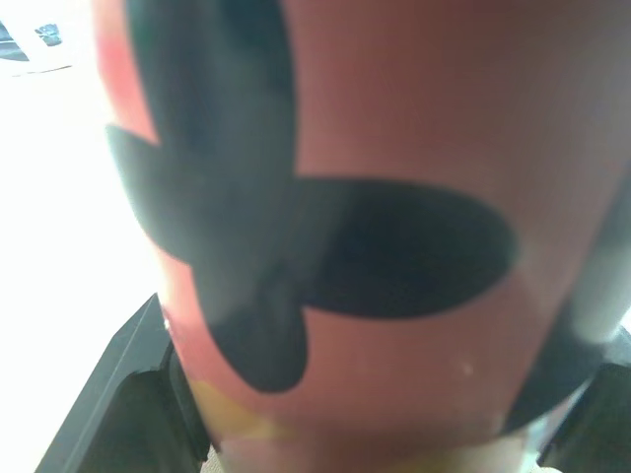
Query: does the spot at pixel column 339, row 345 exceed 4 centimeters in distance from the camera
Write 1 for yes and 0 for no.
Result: 1
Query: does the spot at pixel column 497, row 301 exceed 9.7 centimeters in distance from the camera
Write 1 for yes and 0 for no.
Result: 0
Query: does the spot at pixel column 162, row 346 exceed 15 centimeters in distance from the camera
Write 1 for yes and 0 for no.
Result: 0
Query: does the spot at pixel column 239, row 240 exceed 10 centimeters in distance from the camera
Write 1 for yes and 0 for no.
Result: 0
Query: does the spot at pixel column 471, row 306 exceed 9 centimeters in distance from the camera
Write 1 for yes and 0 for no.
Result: 0
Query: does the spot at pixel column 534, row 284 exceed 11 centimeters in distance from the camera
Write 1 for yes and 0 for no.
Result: 0
